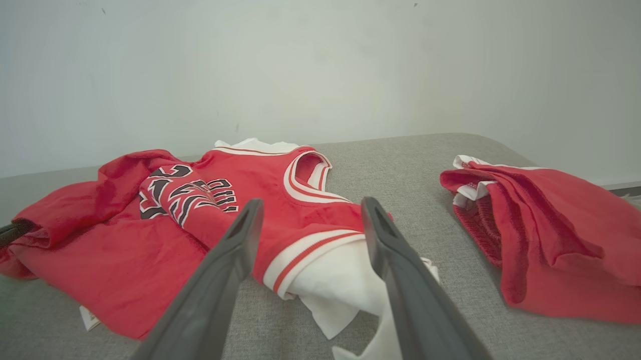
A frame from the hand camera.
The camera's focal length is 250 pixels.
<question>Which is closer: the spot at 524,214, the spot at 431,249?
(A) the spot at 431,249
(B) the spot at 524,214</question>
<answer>(B) the spot at 524,214</answer>
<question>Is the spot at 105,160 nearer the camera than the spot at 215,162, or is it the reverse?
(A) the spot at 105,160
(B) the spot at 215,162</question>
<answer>(B) the spot at 215,162</answer>
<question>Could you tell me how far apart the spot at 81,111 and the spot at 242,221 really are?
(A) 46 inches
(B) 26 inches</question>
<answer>(B) 26 inches</answer>
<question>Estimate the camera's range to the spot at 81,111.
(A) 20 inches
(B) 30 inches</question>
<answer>(A) 20 inches</answer>
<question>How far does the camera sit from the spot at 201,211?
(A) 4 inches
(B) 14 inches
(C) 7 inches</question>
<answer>(C) 7 inches</answer>
